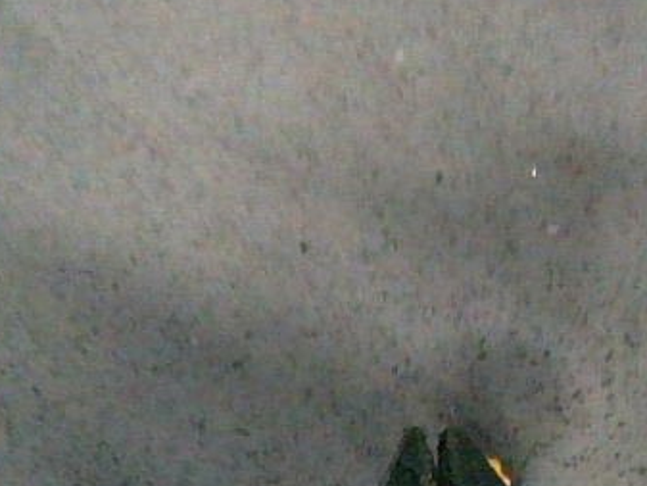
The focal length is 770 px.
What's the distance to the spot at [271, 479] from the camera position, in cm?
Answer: 25.7
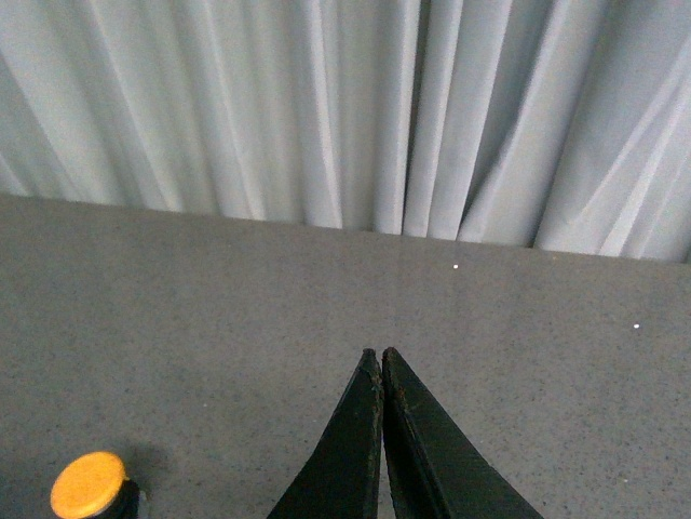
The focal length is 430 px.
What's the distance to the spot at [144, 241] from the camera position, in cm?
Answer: 59.3
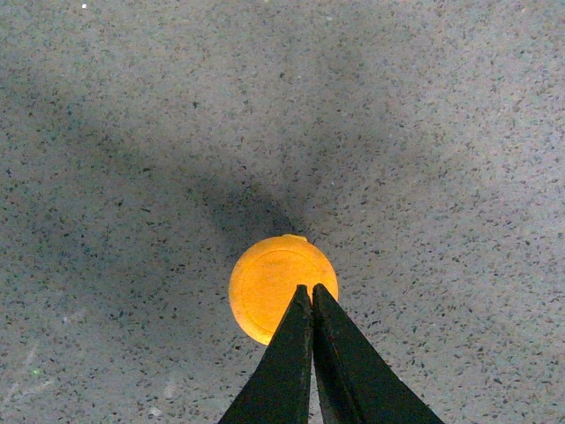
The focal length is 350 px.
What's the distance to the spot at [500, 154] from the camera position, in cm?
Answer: 19.9
